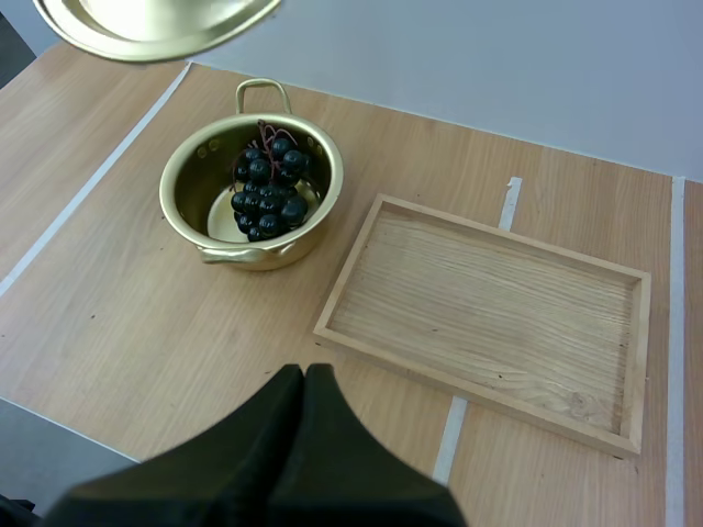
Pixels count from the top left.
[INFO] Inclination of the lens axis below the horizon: 60 degrees
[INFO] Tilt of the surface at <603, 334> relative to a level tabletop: 1 degree
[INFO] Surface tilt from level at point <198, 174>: 80 degrees
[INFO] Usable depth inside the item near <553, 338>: 1.6 centimetres
